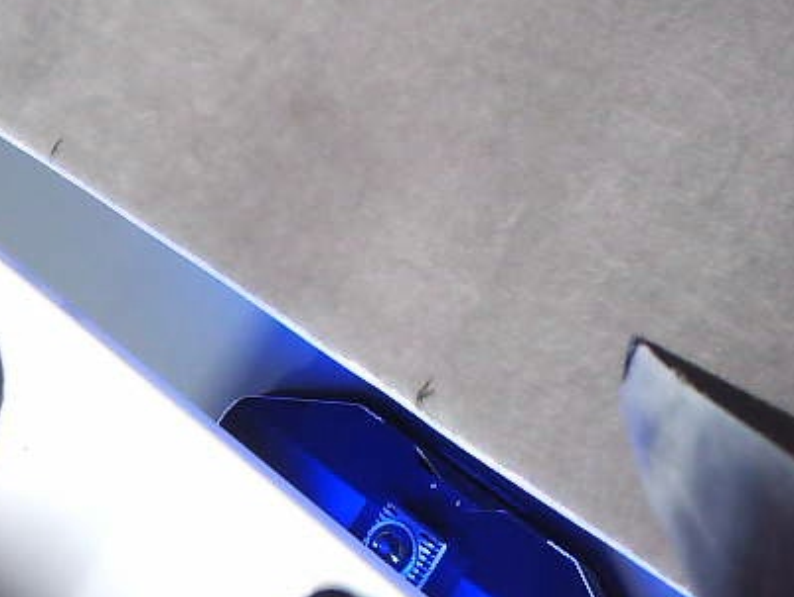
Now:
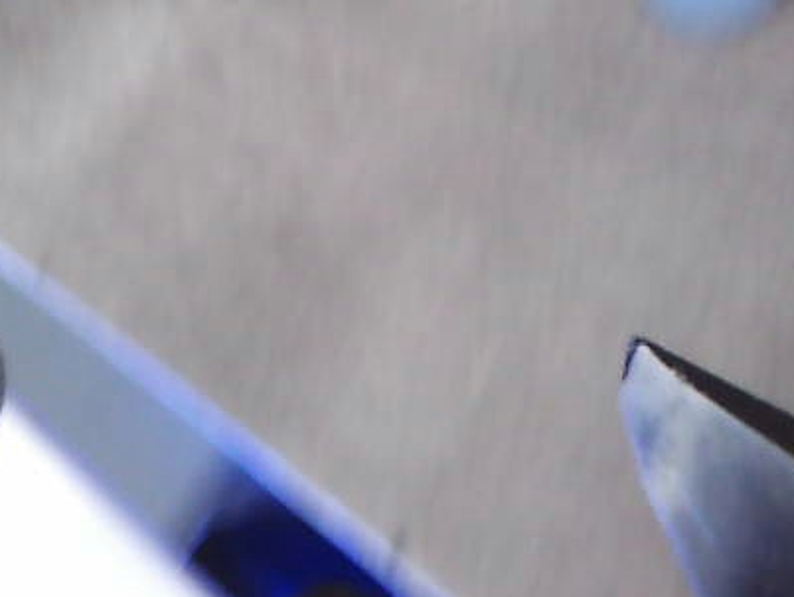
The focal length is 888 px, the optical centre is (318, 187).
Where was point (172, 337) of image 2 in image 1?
[188, 212]
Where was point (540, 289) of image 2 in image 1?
[565, 146]
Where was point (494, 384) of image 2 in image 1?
[519, 242]
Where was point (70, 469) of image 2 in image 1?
[90, 345]
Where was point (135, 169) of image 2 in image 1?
[144, 48]
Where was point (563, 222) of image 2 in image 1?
[589, 77]
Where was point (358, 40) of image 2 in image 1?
out of view
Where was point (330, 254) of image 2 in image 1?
[347, 122]
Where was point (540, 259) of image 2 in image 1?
[565, 117]
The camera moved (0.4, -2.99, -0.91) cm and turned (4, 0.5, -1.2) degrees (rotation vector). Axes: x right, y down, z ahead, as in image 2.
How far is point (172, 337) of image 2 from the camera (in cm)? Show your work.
In image 1: (188, 212)
Lens distortion: small
Corrected for the turn = (188, 212) rotated by (-4, -0.5, 1.2) degrees = (178, 272)
Disparity in y = 272 − 337 = -65 px
Pixels from centre = 272 − 187 = 85 px
Depth = (focal length × move down − pixels from centre × move ahead) / disparity = (888 × (-2.99) − 85 × (-0.91)) / (-65) = (-2655.12 − (-77.35)) / (-65) = -2577.77 / (-65) = 39.7 cm
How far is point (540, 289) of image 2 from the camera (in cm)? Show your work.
In image 1: (565, 146)
Lens distortion: small
Corrected for the turn = (565, 146) rotated by (-4, -0.5, 1.2) degrees = (557, 213)
Disparity in y = 213 − 289 = -76 px
Pixels from centre = 213 − 187 = 26 px
Depth = (focal length × move down − pixels from centre × move ahead) / disparity = (888 × (-2.99) − 26 × (-0.91)) / (-76) = (-2655.12 − (-23.66)) / (-76) = -2631.46 / (-76) = 34.6 cm
